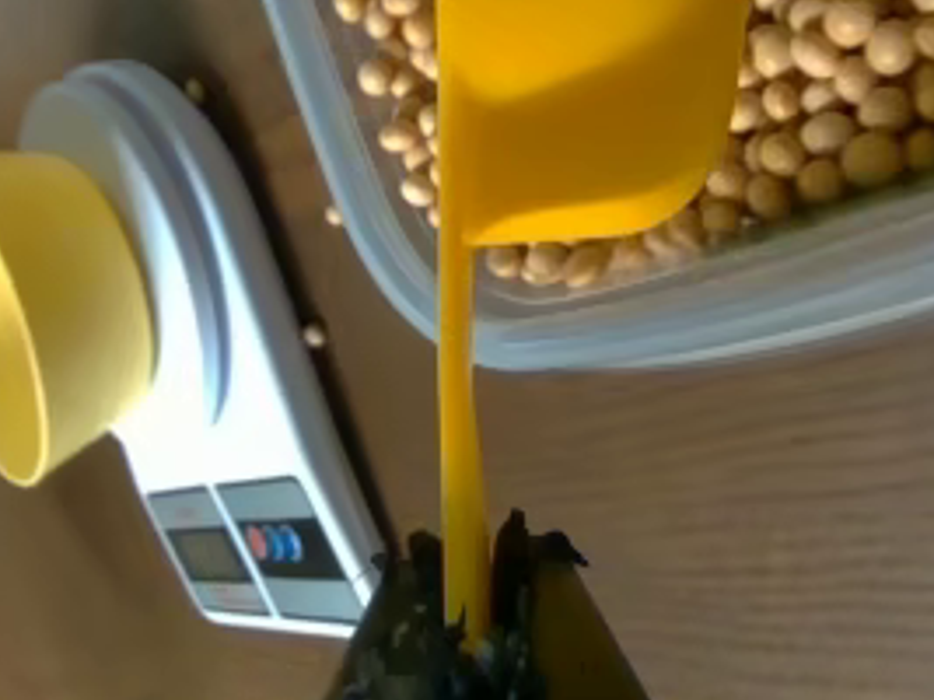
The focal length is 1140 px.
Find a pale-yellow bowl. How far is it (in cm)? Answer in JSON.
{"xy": [15, 239], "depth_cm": 34.6}
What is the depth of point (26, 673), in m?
0.839
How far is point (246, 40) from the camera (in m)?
0.364
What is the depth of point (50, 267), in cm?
35.1
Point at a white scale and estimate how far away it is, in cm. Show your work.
Location: (232, 449)
Edges: (91, 68), (301, 632)
Size in pixels = √((301 - 91)² + (632 - 68)²) = 602 px
Physical size ≈ 21.4 cm
Depth = focal length · physical size / size in pixels = 1140 · 21.4 / 602 = 40.5 cm
